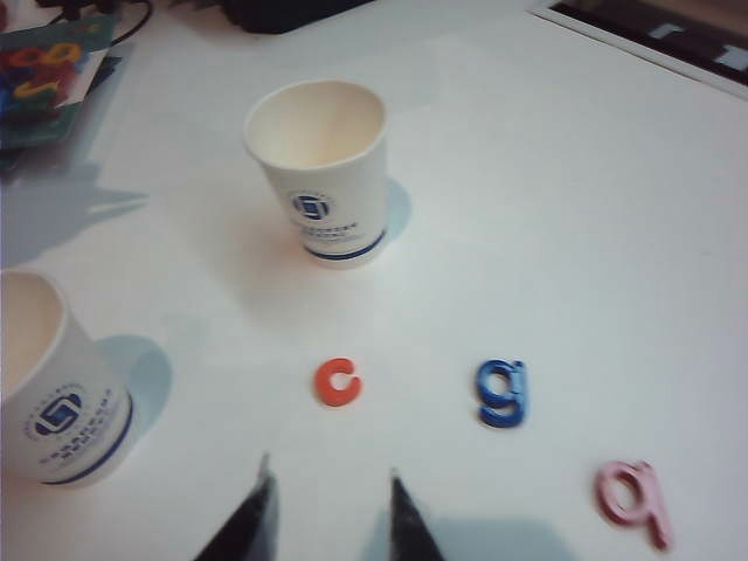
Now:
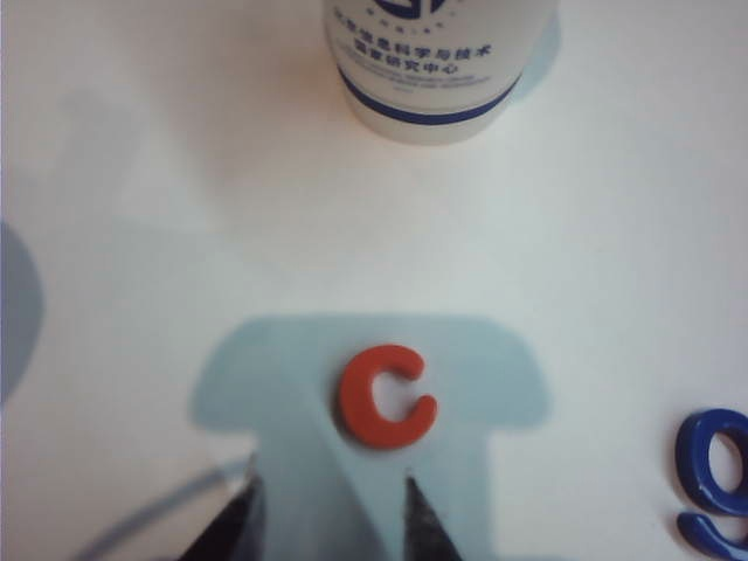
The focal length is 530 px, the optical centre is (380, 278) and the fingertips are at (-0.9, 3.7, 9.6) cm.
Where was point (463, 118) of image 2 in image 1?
[361, 253]
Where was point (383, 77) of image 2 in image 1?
[318, 242]
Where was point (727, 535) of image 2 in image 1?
[502, 415]
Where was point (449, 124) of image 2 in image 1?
[356, 257]
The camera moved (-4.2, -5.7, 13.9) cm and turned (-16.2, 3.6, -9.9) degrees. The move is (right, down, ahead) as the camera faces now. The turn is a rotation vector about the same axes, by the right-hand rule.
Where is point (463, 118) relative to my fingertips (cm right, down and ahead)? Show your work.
Match in image 1: (361, 253)
Lens distortion: small
With the camera's turn undone = (361, 253) rotated by (16.2, -3.6, 9.9) degrees = (344, 91)
Parallax in x = 344 - 463 = -119 px
Pixels from centre = 344 - 380 = -36 px
Depth = (focal length × move right - pixels from centre × move ahead) / parallax = (530 × (-4.2) - (-36) × 13.9) / (-119) = (-2226 - (-500.4)) / (-119) = -1725.6 / (-119) = 14.5 cm
Right of the camera = (x - centre x) × depth / focal length = (463 - 380) × 14.5 / 530 = 2.3 cm
Down from the camera = (y - centre y) × depth / focal length = (118 - 278) × 14.5 / 530 = -4.4 cm
Offset = (right, down, depth) - fingertips = (2.3, -4.4, 14.5) - (-0.9, 3.7, 9.6) = (3.2, -8.1, 4.9) cm
Between the fingers? no
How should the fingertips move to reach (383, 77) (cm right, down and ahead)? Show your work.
Match in image 1: (318, 242)
Lens distortion: small
With the camera's turn undone = (318, 242) rotated by (16.2, -3.6, 9.9) degrees = (300, 70)
Parallax in x = 300 - 383 = -83 px
Pixels from centre = 300 - 380 = -80 px
Depth = (focal length × move right - pixels from centre × move ahead) / parallax = (530 × (-4.2) - (-80) × 13.9) / (-83) = (-2226 - (-1112)) / (-83) = -1114 / (-83) = 13.4 cm
Right of the camera = (x - centre x) × depth / focal length = (383 - 380) × 13.4 / 530 = 0.1 cm
Down from the camera = (y - centre y) × depth / focal length = (77 - 278) × 13.4 / 530 = -5.1 cm
Offset = (right, down, depth) - fingertips = (0.1, -5.1, 13.4) - (-0.9, 3.7, 9.6) = (1.0, -8.8, 3.8) cm
Between the fingers? no
